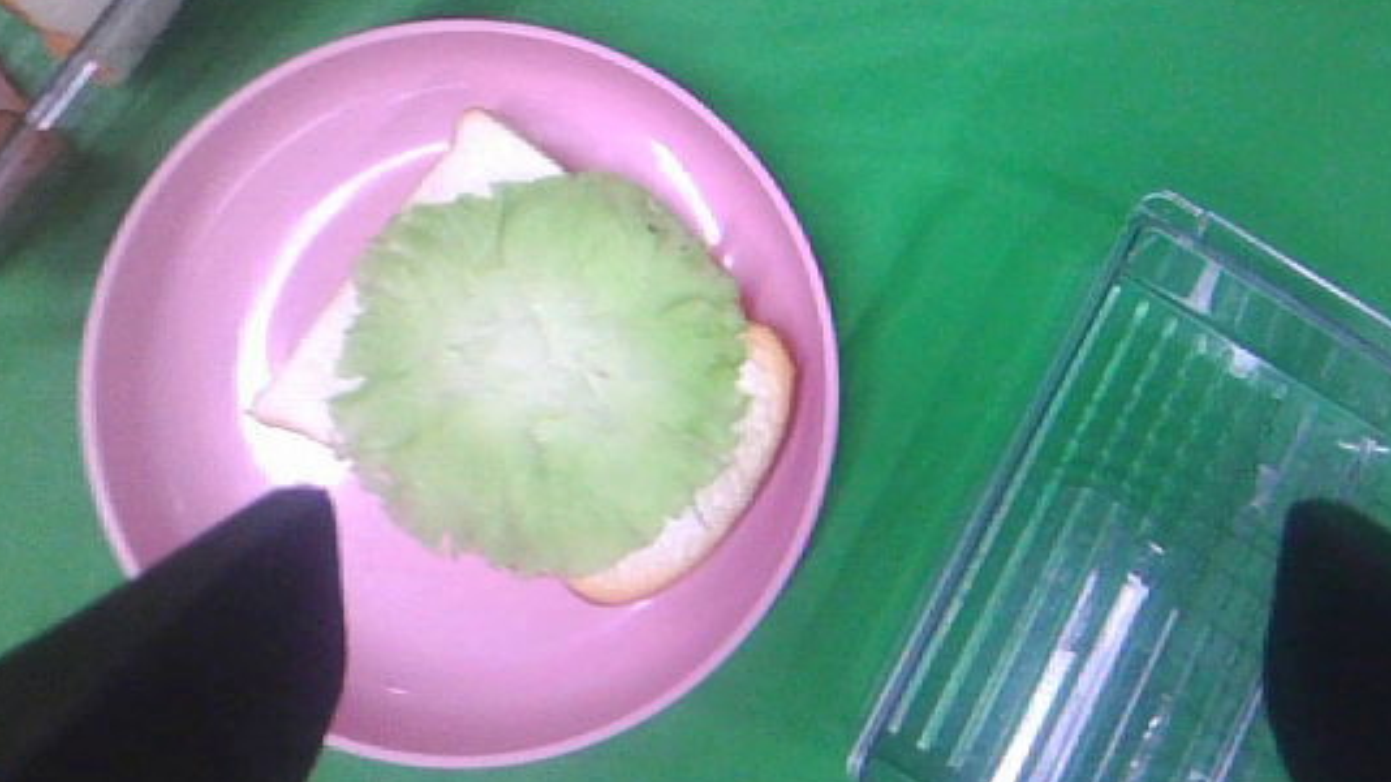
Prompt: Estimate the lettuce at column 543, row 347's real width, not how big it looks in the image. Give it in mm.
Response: 109 mm

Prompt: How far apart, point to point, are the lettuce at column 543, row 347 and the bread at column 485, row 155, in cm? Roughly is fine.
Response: 6 cm

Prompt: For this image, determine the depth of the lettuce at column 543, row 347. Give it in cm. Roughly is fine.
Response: 37 cm

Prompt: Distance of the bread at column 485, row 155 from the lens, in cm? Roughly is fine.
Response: 37 cm

